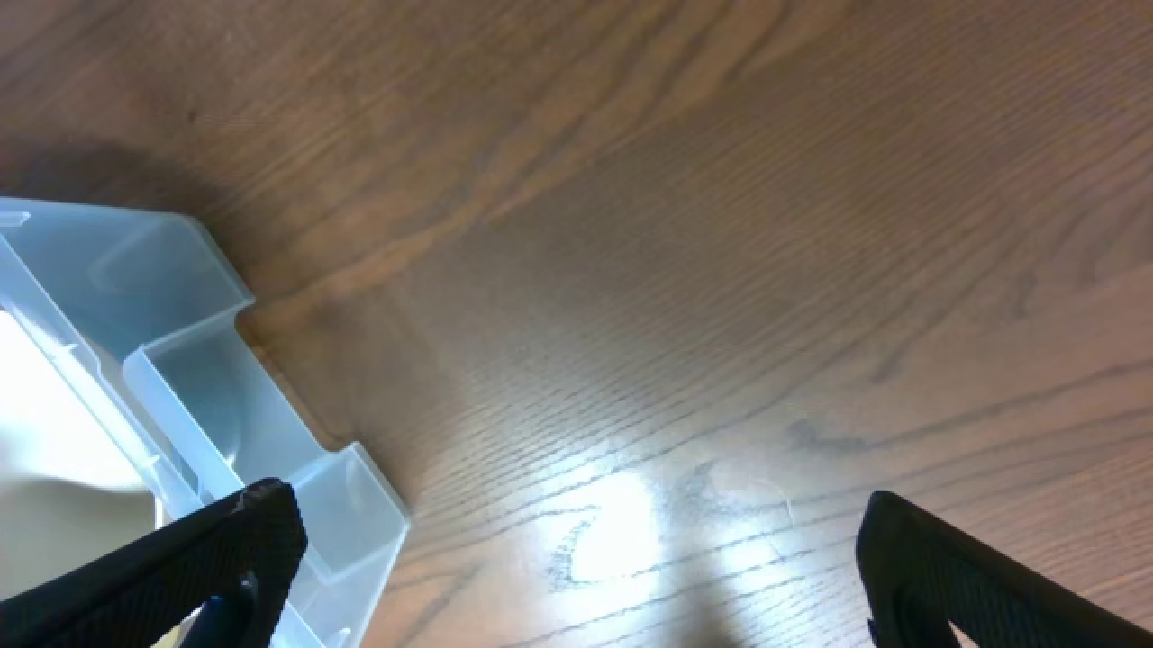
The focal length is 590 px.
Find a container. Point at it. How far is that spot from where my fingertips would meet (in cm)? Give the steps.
Where the fingertips would meet: pixel (570, 536), depth ≈ 9.5 cm
Container: pixel (127, 296), depth ≈ 27.7 cm
Forward = object depth − fingertip depth = 27.7 − 9.5 = 18.2 cm
Right of the fingertips ≈ -21.2 cm
Down from the fingertips ≈ -4.7 cm
Distance = √(forward² + right² + down²) = √(18.2² + (-21.2)² + (-4.7)²) = 28.3 cm
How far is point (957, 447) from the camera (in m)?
0.320
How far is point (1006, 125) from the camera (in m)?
0.286
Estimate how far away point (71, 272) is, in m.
0.250
